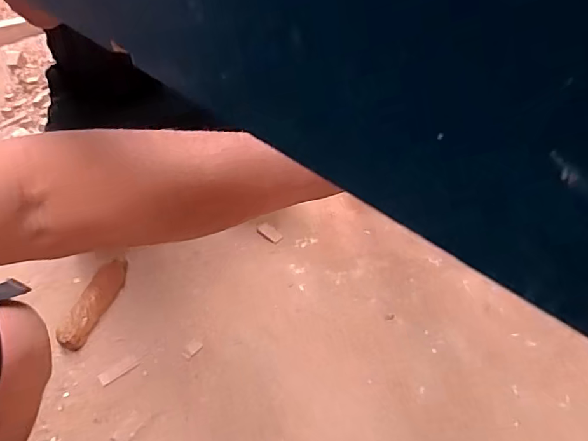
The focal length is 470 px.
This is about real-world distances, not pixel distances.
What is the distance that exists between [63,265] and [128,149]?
0.89m

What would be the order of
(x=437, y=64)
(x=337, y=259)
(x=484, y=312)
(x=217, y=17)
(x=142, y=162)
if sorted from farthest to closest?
(x=337, y=259)
(x=484, y=312)
(x=142, y=162)
(x=217, y=17)
(x=437, y=64)

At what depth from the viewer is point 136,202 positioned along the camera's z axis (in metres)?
0.32

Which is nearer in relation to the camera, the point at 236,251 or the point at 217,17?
the point at 217,17

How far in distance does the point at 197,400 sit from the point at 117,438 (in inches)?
5.82

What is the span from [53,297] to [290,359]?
1.868 feet

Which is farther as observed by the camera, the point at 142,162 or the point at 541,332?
the point at 541,332

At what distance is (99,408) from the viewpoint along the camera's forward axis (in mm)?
870

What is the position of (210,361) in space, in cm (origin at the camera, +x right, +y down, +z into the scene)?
(-16.7, 28.2, 94.0)

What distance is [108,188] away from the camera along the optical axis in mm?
312

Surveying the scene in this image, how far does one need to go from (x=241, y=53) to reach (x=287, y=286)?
97.2 cm

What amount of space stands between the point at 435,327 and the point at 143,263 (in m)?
0.66

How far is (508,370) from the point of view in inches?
35.46

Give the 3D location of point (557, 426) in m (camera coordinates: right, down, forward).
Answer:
(0.461, 0.361, 0.821)

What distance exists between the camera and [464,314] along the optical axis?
98.5 centimetres

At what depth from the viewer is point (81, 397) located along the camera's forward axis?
885 mm

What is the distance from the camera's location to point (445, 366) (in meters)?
0.91

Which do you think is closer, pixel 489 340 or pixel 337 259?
pixel 489 340

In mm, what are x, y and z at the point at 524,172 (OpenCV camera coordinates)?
(37, -8, 76)

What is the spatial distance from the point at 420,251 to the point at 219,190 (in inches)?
34.87

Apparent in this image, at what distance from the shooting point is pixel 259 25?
10.5 centimetres

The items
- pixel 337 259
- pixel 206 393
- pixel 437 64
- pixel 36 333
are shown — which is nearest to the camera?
pixel 437 64

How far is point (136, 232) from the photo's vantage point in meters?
0.33
